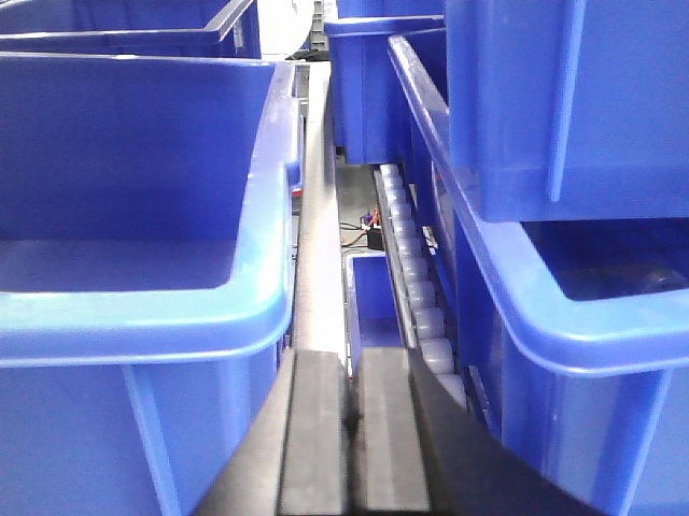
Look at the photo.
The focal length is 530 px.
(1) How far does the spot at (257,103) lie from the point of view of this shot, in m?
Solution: 0.460
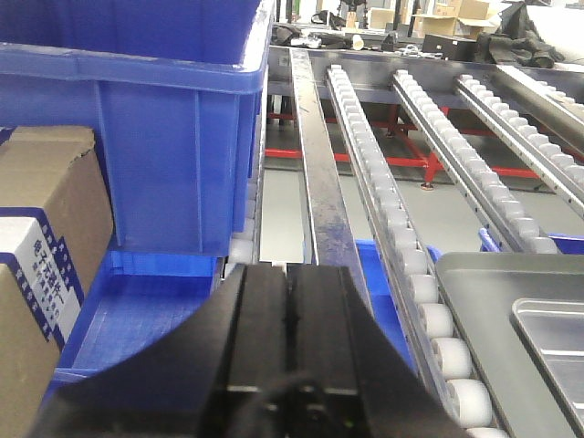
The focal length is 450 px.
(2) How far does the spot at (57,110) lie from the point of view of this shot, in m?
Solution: 0.315
